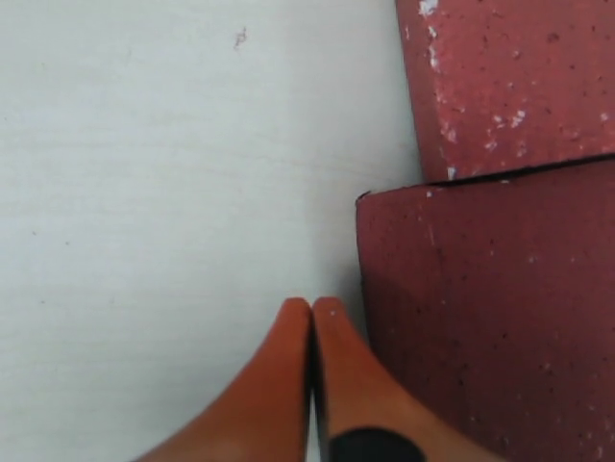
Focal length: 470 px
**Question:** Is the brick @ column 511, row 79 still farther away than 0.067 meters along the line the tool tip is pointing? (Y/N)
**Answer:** N

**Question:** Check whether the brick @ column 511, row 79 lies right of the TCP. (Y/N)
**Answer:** Y

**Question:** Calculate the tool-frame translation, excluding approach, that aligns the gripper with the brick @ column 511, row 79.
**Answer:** right: 0.054 meters, up: 0.059 meters

